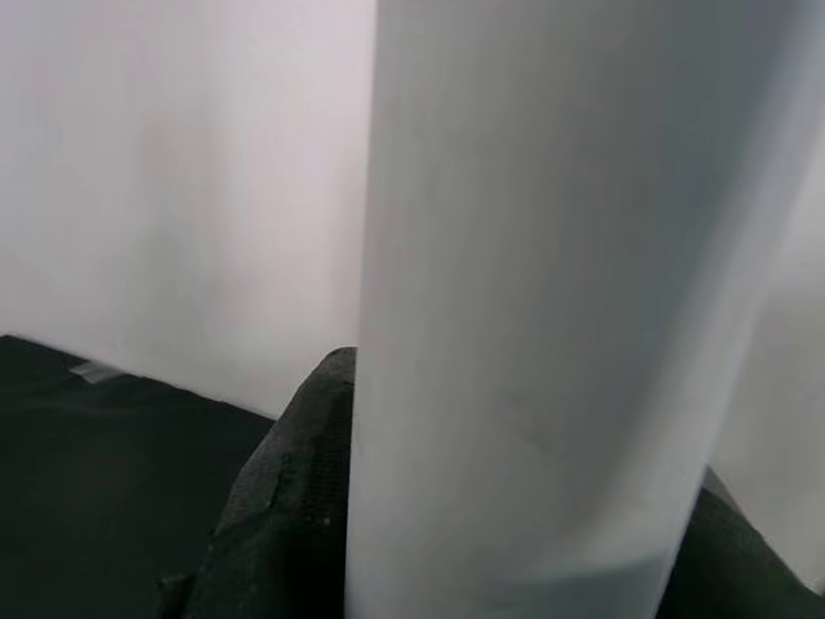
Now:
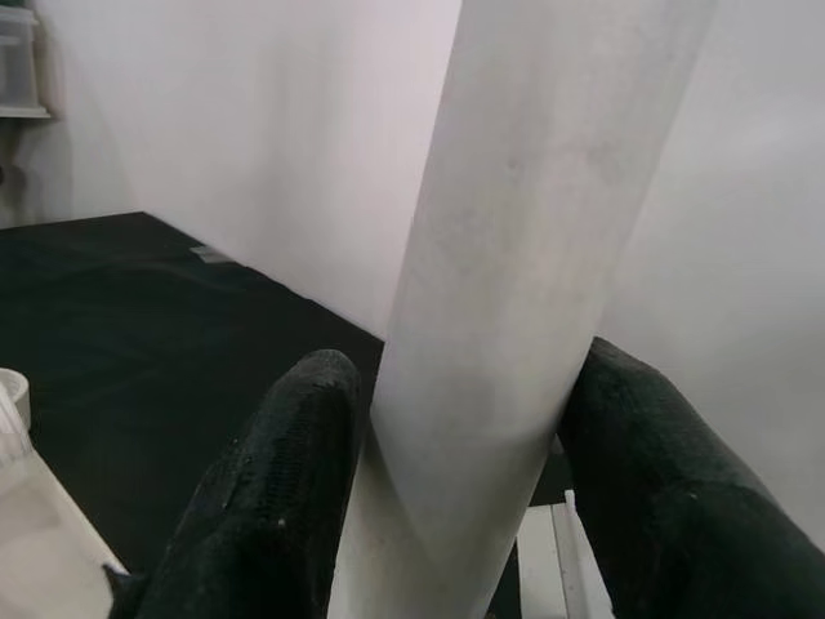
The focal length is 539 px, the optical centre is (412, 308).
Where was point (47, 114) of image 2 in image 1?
out of view
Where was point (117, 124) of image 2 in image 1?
out of view
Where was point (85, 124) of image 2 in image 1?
out of view
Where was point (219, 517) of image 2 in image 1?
on the gripper
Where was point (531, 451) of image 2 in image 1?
on the gripper
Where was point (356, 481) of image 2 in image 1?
on the gripper
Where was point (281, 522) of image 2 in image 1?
on the gripper
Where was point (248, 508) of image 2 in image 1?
on the gripper
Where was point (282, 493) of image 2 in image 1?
on the gripper
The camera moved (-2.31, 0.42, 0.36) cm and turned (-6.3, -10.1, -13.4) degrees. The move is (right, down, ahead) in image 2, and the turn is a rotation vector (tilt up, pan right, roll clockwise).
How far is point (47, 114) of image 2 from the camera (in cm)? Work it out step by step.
Match in image 1: out of view, so can't triangulate
Depth by eye ~ 86.0 cm
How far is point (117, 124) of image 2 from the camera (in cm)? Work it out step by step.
Match in image 1: out of view, so can't triangulate
Depth by eye ~ 80.4 cm
